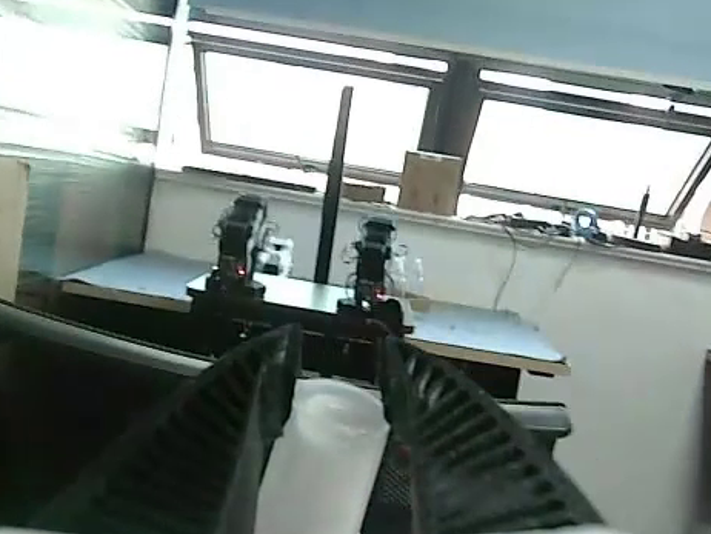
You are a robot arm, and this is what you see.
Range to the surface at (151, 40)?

Looks like 2.0 m.

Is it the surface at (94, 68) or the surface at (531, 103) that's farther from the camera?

The surface at (531, 103) is further away.

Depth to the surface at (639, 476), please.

Somewhere near 2.2 m.

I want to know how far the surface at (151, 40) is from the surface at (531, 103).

Roughly 1.2 m in a straight line.

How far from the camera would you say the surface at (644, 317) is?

Roughly 2.1 m.

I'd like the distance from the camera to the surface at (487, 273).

Roughly 2.1 m from the viewpoint.

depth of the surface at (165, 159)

I'd estimate 2.2 m.

